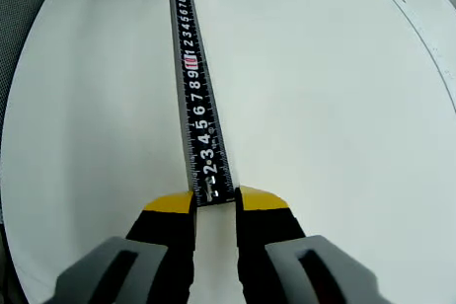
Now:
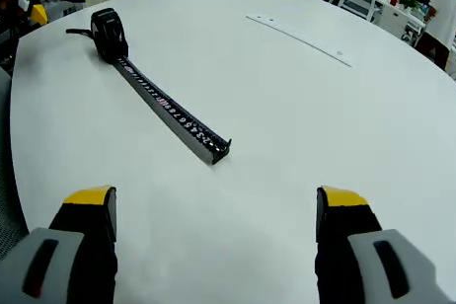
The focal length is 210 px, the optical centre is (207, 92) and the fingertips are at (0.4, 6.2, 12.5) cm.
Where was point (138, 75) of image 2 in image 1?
[187, 2]
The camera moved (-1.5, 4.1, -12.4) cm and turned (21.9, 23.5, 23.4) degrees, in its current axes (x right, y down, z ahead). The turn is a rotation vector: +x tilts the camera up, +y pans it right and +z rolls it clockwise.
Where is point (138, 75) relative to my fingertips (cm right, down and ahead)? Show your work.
In image 1: (187, 2)
Lens distortion: small
Corrected for the turn = (187, 2) rotated by (-21.9, -23.5, -23.4) degrees = (76, 114)
Disparity in x = 76 − 138 = -62 px
Pixels from centre = 76 − 207 = -131 px
Depth = (focal length × move right − pixels from centre × move ahead) ÷ disparity = (210 × (-1.5) − (-131) × (-12.4)) ÷ (-62) = (-315 − 1624.4) ÷ (-62) = -1939.4 ÷ (-62) = 31.3 cm
Right of the camera ≈ -10.7 cm
Down from the camera ≈ -2.7 cm
From the fingertips = (right, down, depth) − fingertips = (-10.7, -2.7, 31.3) − (0.4, 6.2, 12.5) = (-11.1, -8.9, 18.8) cm
Between the fingers? no
